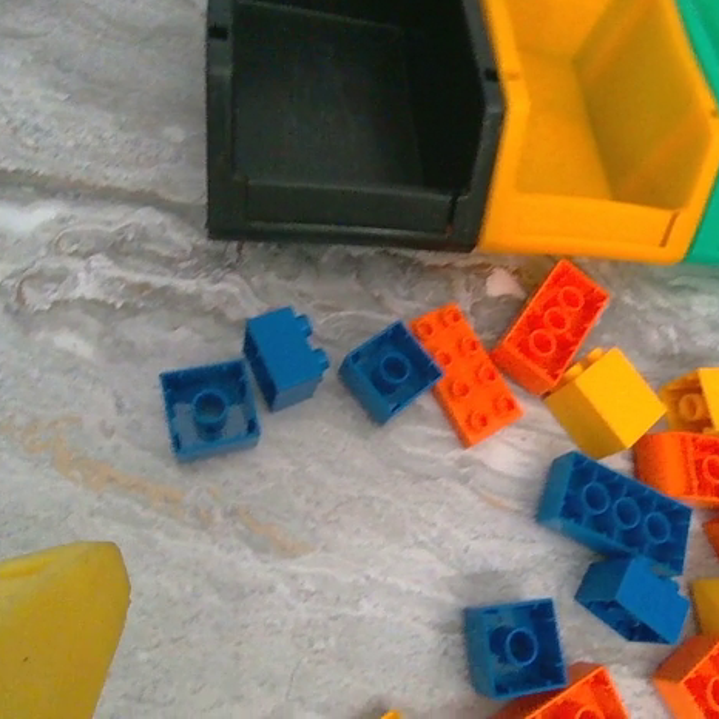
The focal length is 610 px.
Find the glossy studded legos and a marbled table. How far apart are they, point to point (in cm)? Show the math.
Glossy studded legos: pixel (614, 509), depth ≈ 26.2 cm
Marbled table: pixel (74, 255), depth ≈ 25.5 cm
Offset across the image ≈ 25.6 cm
Depth offset = 26.2 - 25.5 = 0.7 cm
Total distance = √(offset across the image² + depth offset²) = √(25.6² + 0.7²) = 25.6 cm
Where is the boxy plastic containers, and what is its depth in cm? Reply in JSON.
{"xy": [583, 233], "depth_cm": 29.8}
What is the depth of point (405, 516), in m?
0.257
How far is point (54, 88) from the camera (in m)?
0.281
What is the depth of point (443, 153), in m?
0.298
